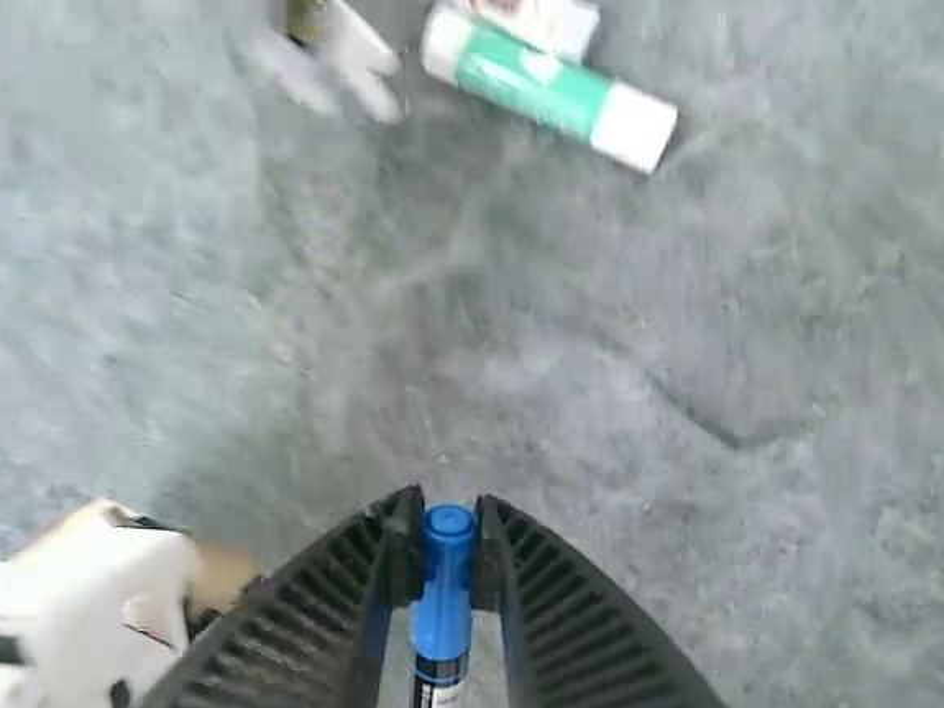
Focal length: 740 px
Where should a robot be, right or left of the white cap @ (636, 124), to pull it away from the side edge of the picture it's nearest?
Left.
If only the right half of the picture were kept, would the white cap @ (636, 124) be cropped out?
No.
